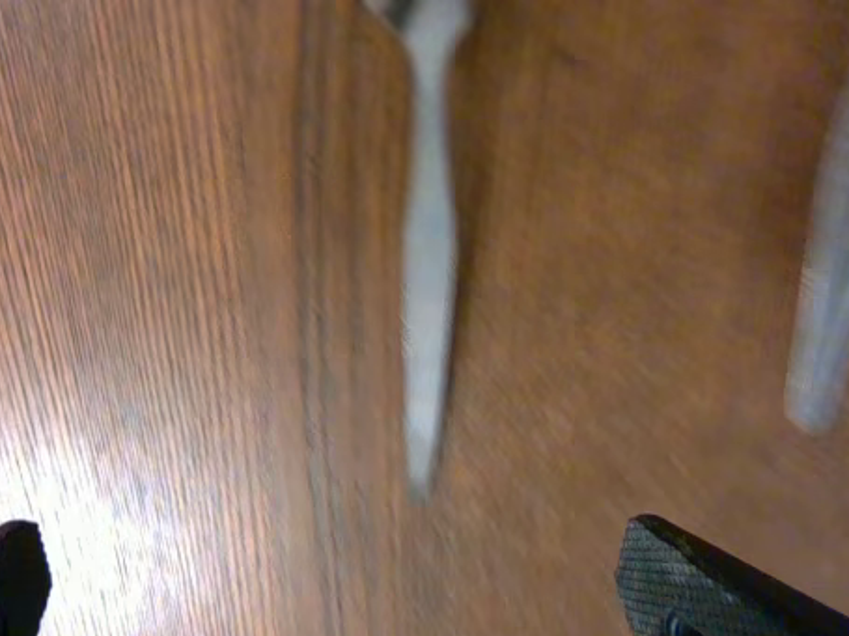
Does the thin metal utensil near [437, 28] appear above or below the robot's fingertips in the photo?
Above.
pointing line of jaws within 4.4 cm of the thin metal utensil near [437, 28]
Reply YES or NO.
NO.
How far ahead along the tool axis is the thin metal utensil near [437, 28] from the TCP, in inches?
Approx. 2 in.
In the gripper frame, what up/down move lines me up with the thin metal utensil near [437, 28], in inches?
Up 3 in.
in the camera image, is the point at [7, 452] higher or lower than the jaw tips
Higher.
